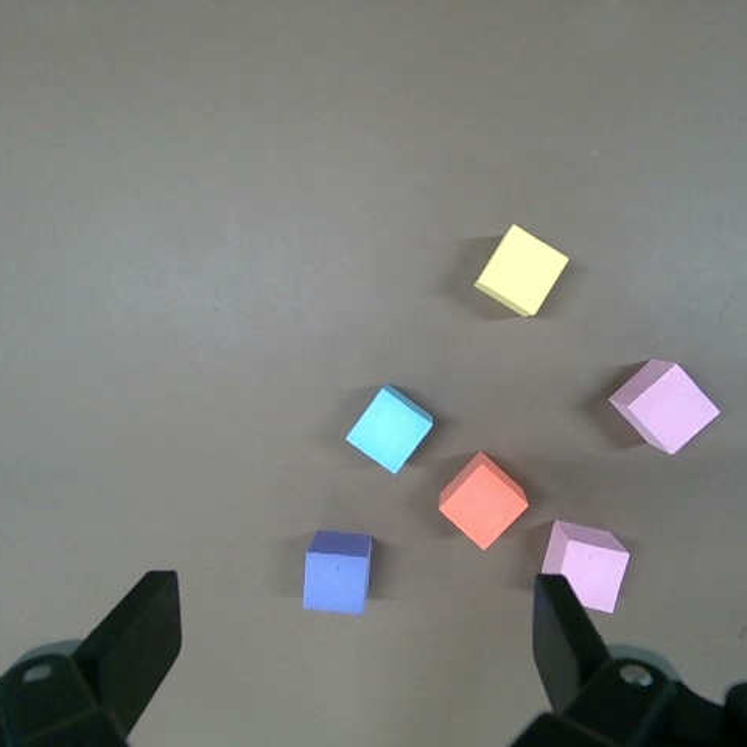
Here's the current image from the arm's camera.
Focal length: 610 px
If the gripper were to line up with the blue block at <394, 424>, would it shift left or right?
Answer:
Measured against the claw, the blue block at <394, 424> lies right.
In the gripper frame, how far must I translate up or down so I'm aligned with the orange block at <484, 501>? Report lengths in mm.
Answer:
For the arm to point straight at the orange block at <484, 501>, its up/down shift in the gripper's own frame is 89 mm down.
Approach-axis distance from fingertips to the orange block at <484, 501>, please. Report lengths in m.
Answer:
The approach-axis offset between the TCP and the orange block at <484, 501> is 0.403 m.
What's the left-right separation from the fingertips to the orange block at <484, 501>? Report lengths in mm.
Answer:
The side offset from the fingertips to the orange block at <484, 501> works out to 96 mm right.
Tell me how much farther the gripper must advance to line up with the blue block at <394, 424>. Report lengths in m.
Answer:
Looking down the gripper's axis, the fingertips are behind the blue block at <394, 424> by 0.410 m.
